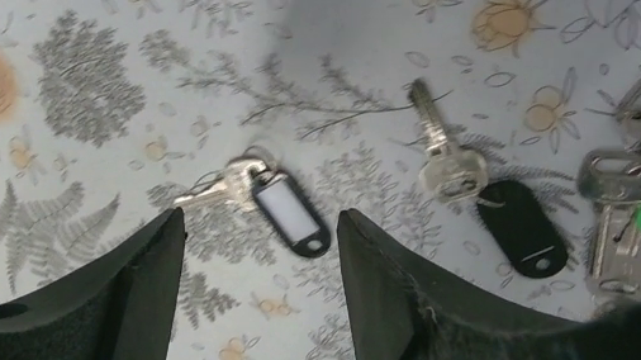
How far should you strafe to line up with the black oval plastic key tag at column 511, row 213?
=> right by 10.0 centimetres
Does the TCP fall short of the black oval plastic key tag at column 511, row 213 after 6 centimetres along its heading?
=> nope
